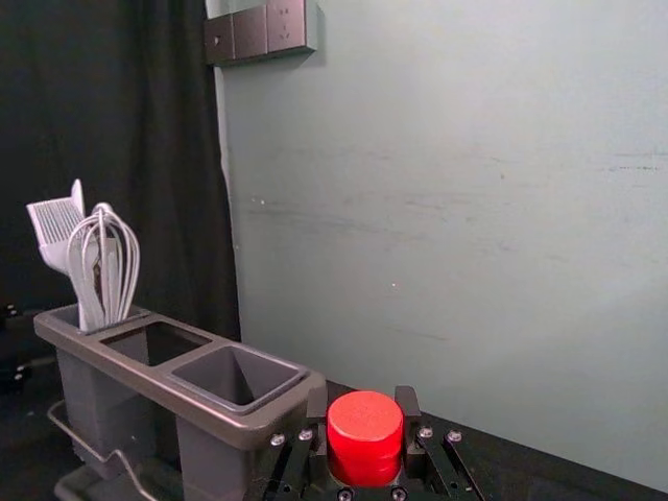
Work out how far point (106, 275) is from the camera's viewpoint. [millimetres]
About 303 millimetres.

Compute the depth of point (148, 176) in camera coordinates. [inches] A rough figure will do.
About 34 inches.

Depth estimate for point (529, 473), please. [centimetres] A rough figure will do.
About 37 centimetres.

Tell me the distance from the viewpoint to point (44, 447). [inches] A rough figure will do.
About 16 inches.

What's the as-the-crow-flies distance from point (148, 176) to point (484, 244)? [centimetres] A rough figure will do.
About 69 centimetres.

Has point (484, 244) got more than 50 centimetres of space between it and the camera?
Yes.

